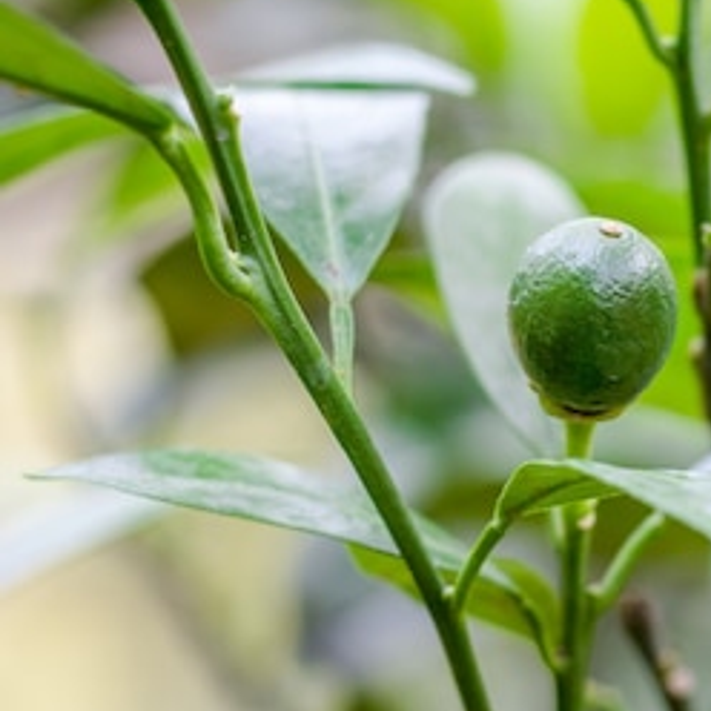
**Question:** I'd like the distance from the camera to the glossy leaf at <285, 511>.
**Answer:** Roughly 304mm.

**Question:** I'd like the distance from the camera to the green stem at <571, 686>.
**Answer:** Roughly 326mm.

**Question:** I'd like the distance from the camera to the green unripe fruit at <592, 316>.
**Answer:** Roughly 294mm.

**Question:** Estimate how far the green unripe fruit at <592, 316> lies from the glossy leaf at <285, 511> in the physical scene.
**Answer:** Roughly 37mm.

